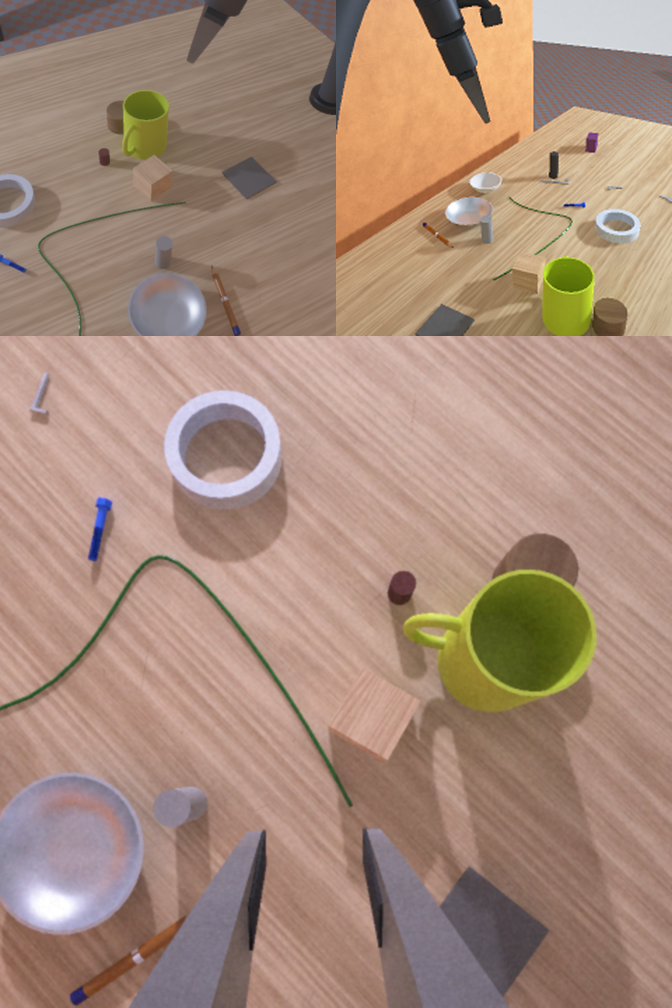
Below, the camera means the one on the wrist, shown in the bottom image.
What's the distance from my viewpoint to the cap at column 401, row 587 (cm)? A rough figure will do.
49
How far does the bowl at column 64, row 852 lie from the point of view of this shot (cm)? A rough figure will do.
47
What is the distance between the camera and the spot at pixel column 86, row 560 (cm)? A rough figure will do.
52
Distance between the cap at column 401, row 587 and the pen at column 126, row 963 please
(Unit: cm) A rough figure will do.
37
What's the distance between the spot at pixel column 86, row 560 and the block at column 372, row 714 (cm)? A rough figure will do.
29
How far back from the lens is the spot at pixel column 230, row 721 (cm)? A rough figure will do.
50
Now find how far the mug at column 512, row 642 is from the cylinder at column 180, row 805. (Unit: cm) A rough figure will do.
30
